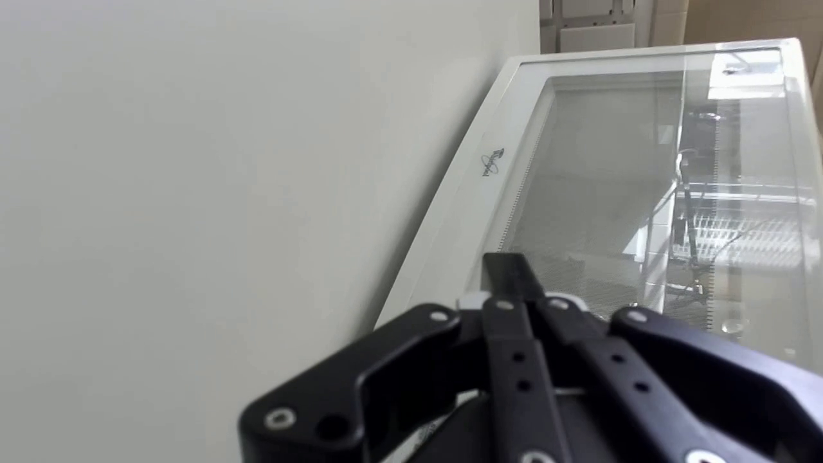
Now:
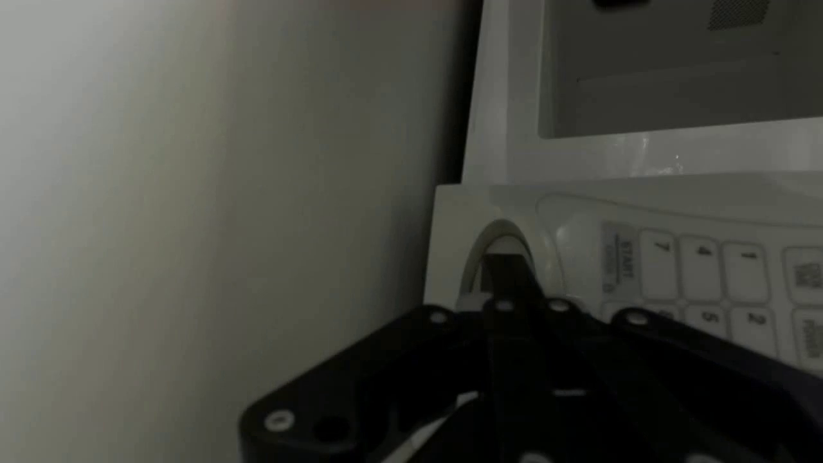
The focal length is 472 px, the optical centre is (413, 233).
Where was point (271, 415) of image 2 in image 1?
on the gripper
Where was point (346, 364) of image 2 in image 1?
on the gripper
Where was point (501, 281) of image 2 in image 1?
on the gripper
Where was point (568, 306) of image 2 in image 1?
on the gripper
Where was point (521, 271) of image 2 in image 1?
on the gripper
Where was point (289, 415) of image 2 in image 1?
on the gripper
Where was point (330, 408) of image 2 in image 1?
on the gripper
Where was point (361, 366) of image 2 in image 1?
on the gripper
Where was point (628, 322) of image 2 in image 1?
on the gripper
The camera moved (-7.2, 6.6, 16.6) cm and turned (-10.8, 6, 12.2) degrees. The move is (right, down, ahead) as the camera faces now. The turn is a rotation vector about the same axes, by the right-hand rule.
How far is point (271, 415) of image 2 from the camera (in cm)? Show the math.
Same point in image 1: it moves with the camera, so can't triangulate
Depth by eye ~ 8.6 cm
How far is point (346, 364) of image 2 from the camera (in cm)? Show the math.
Same point in image 1: it moves with the camera, so can't triangulate
Depth by eye ~ 10.0 cm
